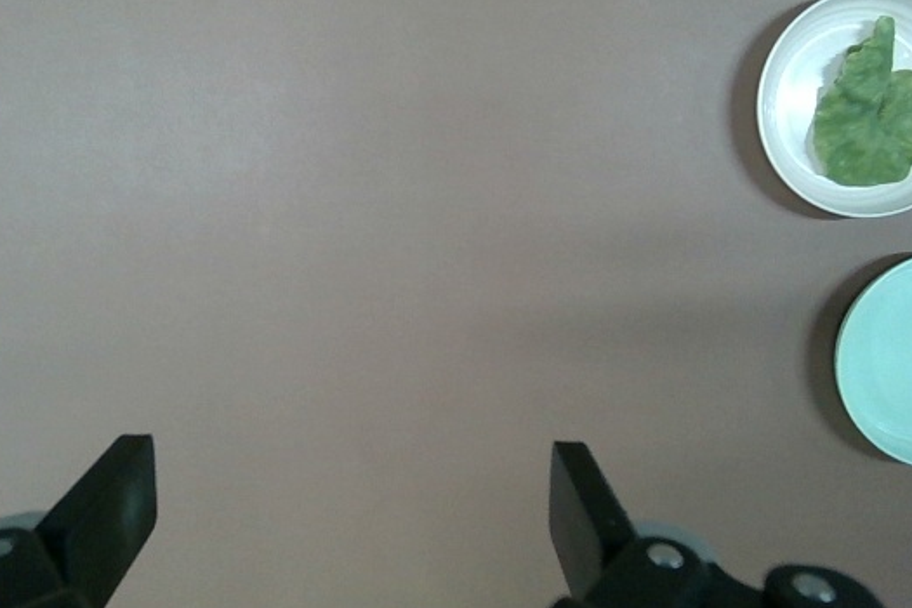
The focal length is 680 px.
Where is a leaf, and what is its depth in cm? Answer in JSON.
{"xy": [871, 132], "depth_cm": 58.9}
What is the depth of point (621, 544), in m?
0.11
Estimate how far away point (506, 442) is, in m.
0.63
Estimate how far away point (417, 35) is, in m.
0.60
